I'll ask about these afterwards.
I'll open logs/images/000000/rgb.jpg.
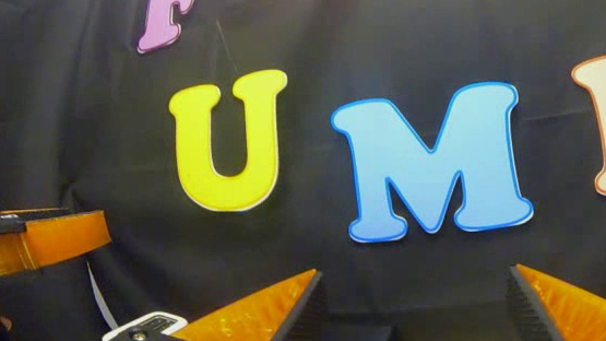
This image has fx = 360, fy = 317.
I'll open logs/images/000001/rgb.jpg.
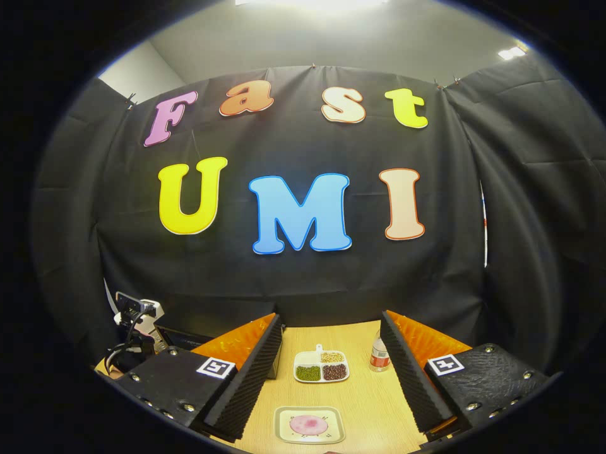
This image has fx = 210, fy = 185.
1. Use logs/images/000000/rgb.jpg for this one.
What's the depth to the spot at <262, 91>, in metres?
0.721 meters
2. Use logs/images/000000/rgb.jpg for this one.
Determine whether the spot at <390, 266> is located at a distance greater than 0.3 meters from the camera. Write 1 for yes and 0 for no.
1
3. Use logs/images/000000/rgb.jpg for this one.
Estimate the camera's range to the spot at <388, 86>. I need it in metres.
0.613 meters
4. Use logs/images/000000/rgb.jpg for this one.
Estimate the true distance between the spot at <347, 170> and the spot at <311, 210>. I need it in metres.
0.120 meters
